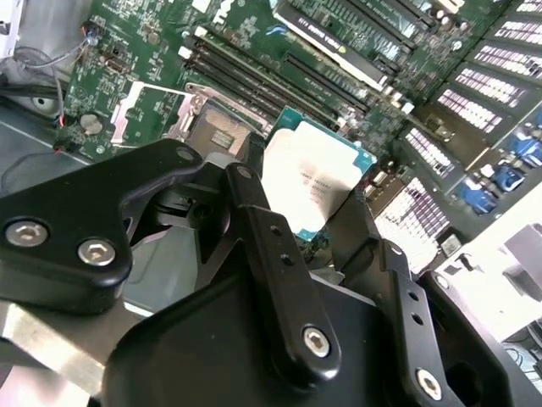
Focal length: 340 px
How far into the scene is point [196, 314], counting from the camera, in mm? 65
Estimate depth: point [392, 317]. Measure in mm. 84
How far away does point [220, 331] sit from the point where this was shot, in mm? 64
